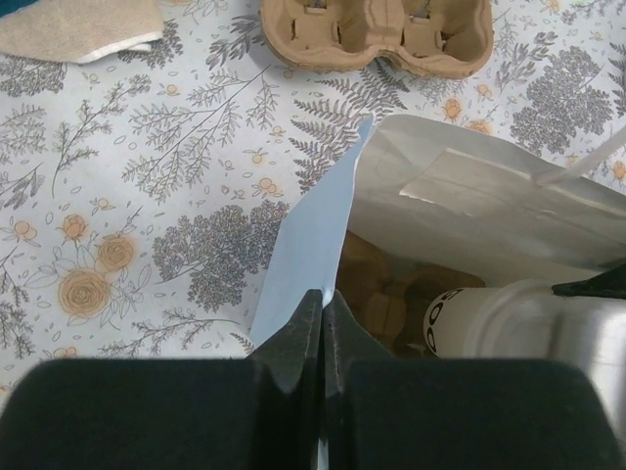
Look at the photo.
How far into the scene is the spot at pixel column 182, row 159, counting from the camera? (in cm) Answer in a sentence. From the lens, the spot at pixel column 182, row 159 is about 38.0 cm away.
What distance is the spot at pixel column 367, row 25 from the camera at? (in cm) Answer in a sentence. The range from the camera to the spot at pixel column 367, row 25 is 36.9 cm.
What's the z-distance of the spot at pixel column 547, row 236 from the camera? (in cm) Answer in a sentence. The estimated depth of the spot at pixel column 547, row 236 from the camera is 22.6 cm.
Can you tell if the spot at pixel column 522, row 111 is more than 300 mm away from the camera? yes
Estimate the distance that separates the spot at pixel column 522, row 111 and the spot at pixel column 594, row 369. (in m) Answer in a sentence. A string stretched from the spot at pixel column 522, row 111 to the spot at pixel column 594, row 369 would measure 0.442 m.
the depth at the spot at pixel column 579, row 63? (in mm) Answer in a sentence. The spot at pixel column 579, row 63 appears at a camera distance of 472 mm.
